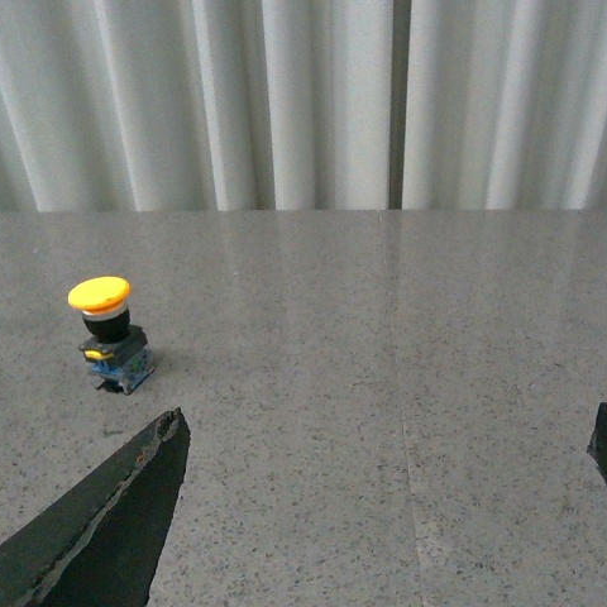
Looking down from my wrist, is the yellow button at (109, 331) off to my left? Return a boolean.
true
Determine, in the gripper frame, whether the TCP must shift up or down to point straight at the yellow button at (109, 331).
down
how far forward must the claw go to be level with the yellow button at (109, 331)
20 cm
